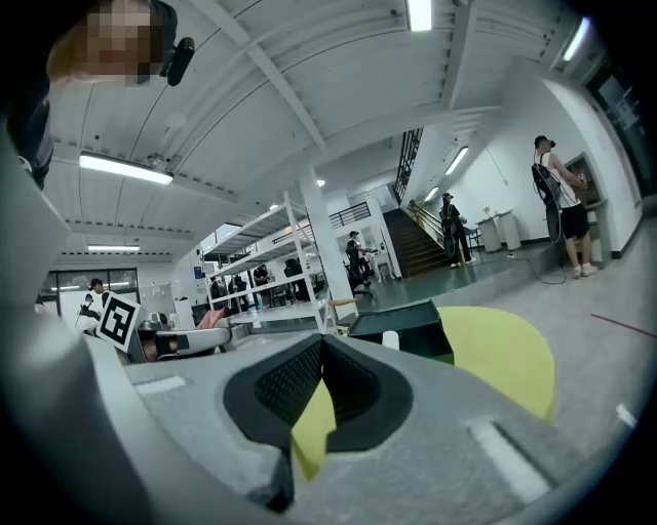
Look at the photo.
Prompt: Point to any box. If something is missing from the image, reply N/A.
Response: x=407, y=328

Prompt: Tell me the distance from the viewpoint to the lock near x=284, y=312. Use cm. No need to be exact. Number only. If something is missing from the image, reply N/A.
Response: N/A

